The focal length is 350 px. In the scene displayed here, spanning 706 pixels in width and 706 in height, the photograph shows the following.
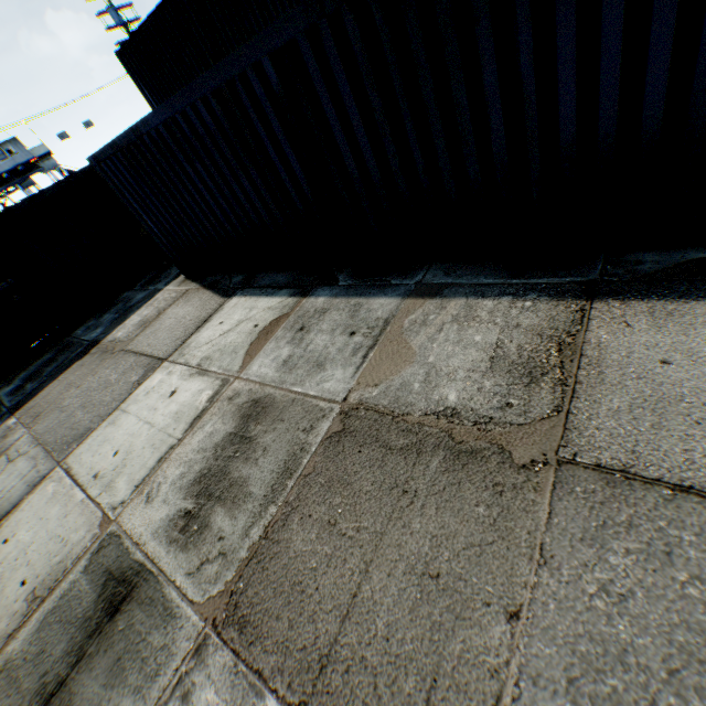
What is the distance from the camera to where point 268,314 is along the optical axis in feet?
19.0

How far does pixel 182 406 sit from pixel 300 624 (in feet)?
11.1

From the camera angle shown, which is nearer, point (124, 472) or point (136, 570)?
point (136, 570)

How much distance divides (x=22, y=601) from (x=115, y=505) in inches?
42.8

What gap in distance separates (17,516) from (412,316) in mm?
5734

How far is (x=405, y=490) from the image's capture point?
2756mm

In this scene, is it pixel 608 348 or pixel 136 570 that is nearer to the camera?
pixel 608 348

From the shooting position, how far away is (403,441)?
307cm

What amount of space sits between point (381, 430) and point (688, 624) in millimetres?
2145

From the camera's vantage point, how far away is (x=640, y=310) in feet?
9.98

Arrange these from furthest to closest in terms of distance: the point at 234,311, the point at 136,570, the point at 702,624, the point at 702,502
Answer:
1. the point at 234,311
2. the point at 136,570
3. the point at 702,502
4. the point at 702,624

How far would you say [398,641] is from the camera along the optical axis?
211cm

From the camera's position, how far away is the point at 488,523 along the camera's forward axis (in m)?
2.36

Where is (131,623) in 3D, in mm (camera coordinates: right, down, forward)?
(-1812, 2219, 2893)

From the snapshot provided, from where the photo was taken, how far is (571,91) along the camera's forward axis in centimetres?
299

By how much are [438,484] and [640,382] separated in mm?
1676

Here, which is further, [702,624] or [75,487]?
[75,487]

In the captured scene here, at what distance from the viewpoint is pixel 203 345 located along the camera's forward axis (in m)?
5.94

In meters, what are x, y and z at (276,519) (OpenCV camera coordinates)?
(-0.66, 1.43, 3.04)

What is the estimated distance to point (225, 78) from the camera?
14.8ft

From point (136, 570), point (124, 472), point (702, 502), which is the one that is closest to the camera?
point (702, 502)

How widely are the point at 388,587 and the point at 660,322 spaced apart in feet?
9.69

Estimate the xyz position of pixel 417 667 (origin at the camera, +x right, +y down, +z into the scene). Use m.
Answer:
(0.36, 1.78, 2.00)
